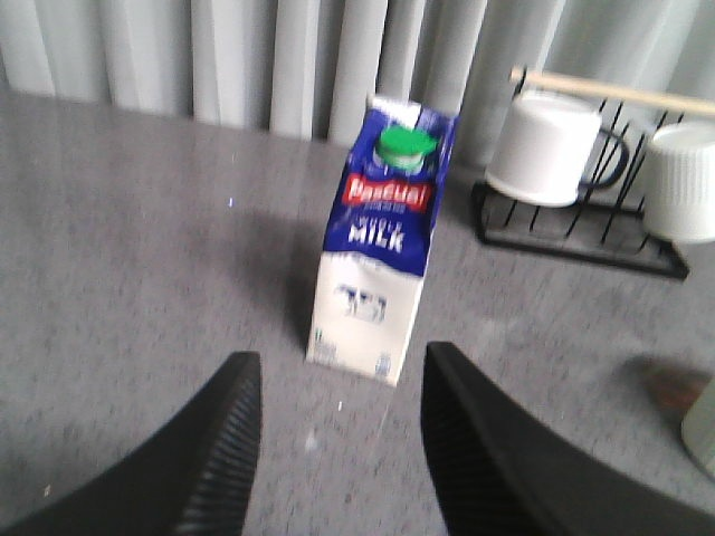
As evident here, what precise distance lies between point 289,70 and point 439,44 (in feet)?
0.650

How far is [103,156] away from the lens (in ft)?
2.113

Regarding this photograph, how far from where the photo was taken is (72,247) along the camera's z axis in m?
0.505

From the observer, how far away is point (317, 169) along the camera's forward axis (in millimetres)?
701

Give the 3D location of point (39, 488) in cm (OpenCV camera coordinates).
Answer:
(-18.9, 14.6, 32.7)

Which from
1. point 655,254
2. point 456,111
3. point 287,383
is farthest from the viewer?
point 456,111

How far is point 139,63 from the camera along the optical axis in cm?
73.1

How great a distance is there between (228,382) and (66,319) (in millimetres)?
395

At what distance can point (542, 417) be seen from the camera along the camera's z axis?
42.3cm

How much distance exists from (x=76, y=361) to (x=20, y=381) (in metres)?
0.036

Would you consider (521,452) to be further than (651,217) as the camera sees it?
No

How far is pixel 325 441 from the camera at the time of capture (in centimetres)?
37.8

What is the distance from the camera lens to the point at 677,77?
689mm

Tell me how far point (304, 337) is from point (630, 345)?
0.300 meters

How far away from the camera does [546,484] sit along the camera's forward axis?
68mm

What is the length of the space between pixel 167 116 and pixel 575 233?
55.6 centimetres

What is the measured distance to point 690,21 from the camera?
2.140ft

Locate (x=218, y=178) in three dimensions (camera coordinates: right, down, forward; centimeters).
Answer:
(-16.4, -7.7, 64.4)

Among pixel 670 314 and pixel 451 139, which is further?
pixel 670 314

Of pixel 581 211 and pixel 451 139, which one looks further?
pixel 581 211

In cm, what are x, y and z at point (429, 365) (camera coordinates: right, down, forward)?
(1.4, 2.5, 11.1)

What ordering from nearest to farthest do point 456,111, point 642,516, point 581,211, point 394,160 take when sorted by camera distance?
point 642,516
point 394,160
point 581,211
point 456,111

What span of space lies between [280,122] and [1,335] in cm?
45.7
